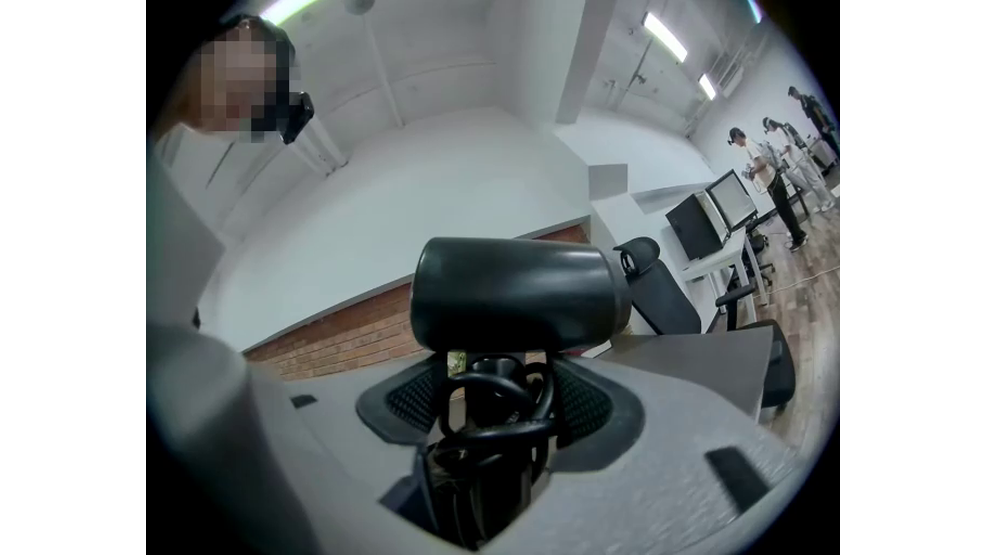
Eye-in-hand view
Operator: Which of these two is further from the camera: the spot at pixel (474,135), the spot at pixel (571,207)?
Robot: The spot at pixel (474,135) is the farther one.
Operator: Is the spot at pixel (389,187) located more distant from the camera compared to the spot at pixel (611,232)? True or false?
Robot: true
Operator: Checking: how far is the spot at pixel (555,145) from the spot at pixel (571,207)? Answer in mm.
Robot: Just about 461 mm.
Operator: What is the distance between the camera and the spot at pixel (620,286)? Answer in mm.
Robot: Looks like 90 mm.
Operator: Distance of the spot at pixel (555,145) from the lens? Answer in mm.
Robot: Roughly 906 mm from the viewpoint.
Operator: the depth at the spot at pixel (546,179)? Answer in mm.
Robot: 981 mm, roughly.
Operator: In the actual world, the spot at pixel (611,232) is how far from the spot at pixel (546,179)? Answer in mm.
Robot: It's about 540 mm.
